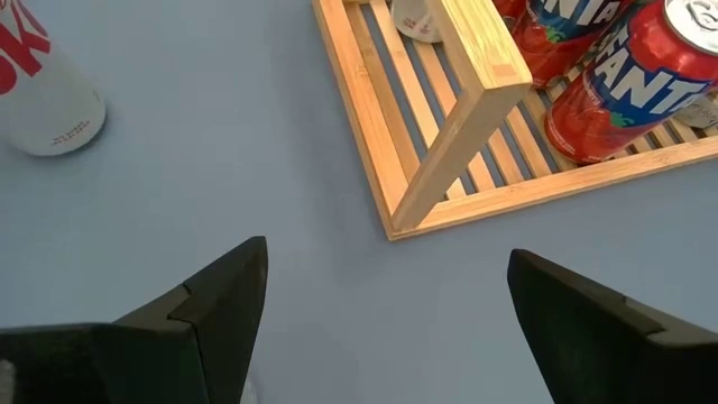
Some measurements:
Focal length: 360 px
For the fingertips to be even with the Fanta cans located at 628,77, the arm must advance 0.14 meters.
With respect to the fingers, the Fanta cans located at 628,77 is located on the right.
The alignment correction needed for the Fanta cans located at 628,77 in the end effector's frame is 0.15 meters to the right and 0.05 meters up.
